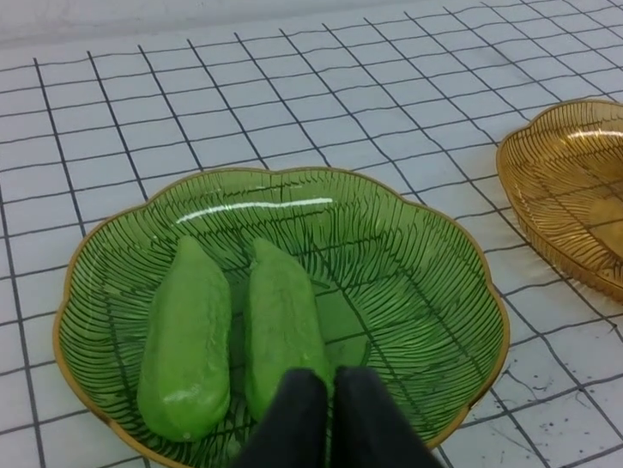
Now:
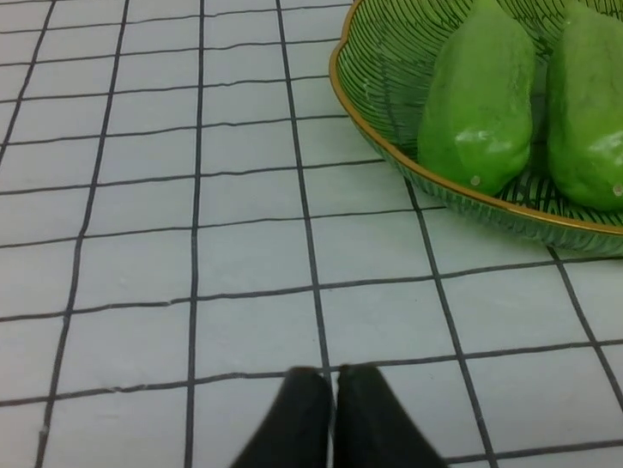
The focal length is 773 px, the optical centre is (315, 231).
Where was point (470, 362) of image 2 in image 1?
out of view
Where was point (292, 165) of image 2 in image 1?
[28, 422]
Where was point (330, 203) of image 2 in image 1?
[67, 461]
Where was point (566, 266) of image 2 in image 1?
out of view
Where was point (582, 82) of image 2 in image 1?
[263, 335]
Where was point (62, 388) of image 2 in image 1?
out of view
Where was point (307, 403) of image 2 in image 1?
on the gripper
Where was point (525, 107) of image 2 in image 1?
[222, 361]
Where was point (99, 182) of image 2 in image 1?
out of view
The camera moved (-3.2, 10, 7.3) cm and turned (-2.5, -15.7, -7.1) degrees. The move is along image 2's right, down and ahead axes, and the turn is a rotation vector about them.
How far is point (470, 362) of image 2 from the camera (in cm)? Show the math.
Same point in image 1: out of view, so can't triangulate
Estimated depth ~ 27.3 cm
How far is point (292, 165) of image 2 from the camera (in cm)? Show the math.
Same point in image 1: (28, 422)
Lens distortion: small
With the camera's turn undone = (28, 422) rotated by (2.5, 15.7, 7.1) degrees = (235, 354)
Parallax in y = 354 - 165 = 189 px
Pixels from centre = 354 - 231 = 123 px
Depth = (focal length * move down - pixels from centre * move ahead) / parallax = (773 * 10 - 123 * 7.3) / 189 = (7730 - 897.9) / 189 = 6832.1 / 189 = 36.1 cm
